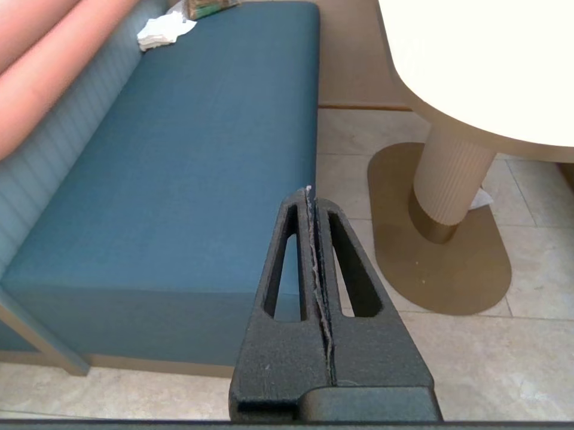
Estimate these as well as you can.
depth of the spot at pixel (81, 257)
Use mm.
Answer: 593
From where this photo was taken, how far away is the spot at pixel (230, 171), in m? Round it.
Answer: 0.72
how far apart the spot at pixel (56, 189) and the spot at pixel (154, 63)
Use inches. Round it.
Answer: 19
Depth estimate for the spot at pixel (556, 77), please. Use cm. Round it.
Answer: 44
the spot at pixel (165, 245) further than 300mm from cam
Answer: Yes.
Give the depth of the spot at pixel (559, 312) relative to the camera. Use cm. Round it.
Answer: 105
